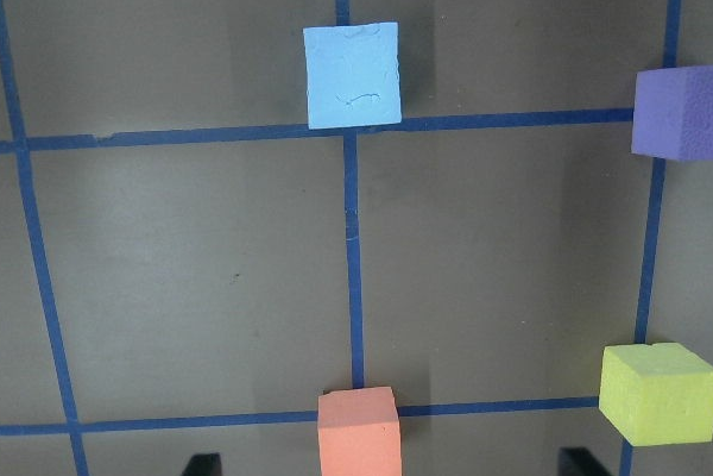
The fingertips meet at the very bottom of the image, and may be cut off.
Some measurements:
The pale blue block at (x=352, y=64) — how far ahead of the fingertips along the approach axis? ~202 millimetres
